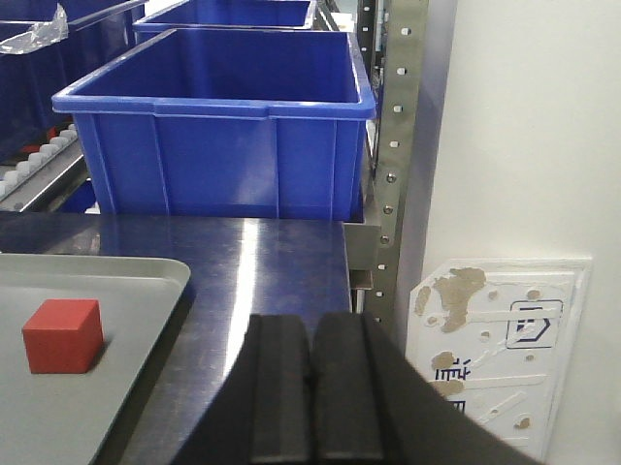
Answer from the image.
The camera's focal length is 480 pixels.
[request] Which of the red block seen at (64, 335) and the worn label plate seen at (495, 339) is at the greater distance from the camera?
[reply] worn label plate
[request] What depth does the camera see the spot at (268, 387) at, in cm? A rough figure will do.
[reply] 9
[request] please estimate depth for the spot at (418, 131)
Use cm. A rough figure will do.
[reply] 83
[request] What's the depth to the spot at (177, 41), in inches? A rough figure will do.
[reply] 35
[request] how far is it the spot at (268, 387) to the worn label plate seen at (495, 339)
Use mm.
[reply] 842
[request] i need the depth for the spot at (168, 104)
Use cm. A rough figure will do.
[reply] 50
